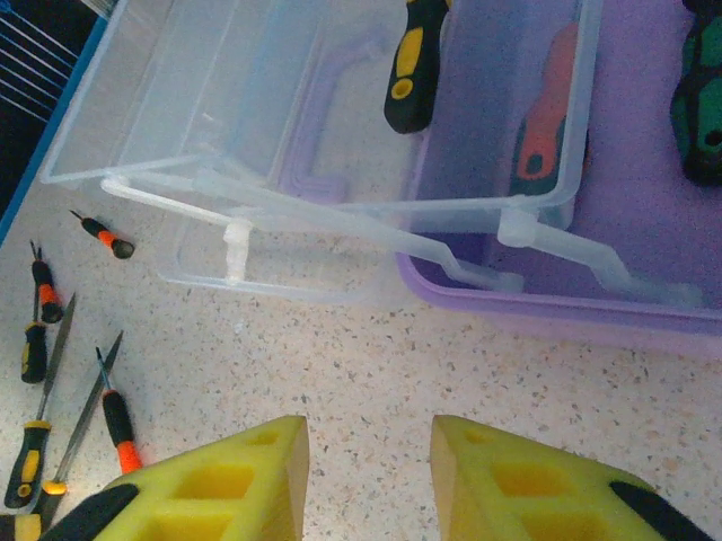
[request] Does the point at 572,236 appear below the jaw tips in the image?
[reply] No
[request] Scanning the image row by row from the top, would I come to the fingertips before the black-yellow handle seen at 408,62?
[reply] No
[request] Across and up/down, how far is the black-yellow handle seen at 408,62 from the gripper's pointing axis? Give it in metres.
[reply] 0.014 m to the right, 0.071 m up
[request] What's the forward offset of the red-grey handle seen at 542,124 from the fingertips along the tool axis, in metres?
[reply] About 0.128 m
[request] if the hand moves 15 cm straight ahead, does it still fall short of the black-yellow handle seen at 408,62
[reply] No
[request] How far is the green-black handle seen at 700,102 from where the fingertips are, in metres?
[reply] About 0.168 m
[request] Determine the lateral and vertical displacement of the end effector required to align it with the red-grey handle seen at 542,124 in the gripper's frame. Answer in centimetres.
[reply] 7.4 cm to the right, 4.7 cm up
